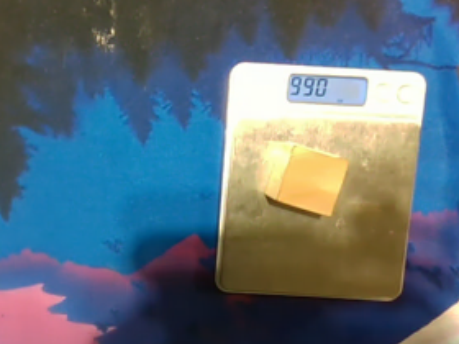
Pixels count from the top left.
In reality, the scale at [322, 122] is 10.5 cm wide.
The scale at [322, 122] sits 40.3 cm from the camera.
